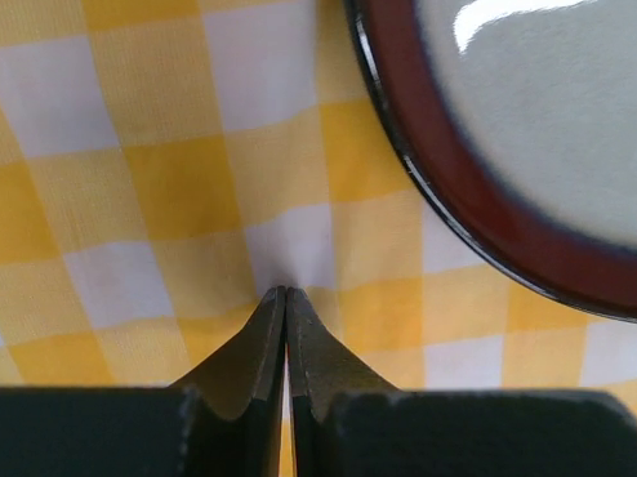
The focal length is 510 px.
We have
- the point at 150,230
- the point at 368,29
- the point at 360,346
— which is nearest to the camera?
the point at 368,29

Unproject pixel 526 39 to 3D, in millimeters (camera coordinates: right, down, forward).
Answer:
(50, -48, 123)

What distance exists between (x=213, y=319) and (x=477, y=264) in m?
0.082

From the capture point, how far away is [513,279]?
14.7 centimetres

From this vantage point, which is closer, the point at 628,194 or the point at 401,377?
the point at 628,194

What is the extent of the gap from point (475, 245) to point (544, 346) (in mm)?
55

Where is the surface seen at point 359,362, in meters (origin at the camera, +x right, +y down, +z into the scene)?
(0.007, 0.022, 0.088)

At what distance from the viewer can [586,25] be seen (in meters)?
0.123

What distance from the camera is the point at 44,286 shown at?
0.137 m

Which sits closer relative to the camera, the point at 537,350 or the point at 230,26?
the point at 230,26

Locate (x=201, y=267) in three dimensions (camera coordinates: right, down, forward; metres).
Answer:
(-0.034, 0.009, 0.141)

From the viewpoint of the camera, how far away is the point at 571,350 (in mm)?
171

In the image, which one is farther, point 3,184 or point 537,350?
point 537,350

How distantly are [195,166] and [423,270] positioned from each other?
0.239ft

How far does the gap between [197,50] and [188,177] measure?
1.26 inches

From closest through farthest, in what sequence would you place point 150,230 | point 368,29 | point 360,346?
point 368,29 < point 150,230 < point 360,346

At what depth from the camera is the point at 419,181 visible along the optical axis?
5.09 inches

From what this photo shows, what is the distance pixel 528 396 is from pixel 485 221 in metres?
0.113

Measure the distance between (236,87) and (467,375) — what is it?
119 millimetres

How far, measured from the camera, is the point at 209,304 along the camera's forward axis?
147mm

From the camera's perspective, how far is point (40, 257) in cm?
13.3

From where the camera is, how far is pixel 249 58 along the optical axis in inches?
4.70

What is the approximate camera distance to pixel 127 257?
0.137 meters
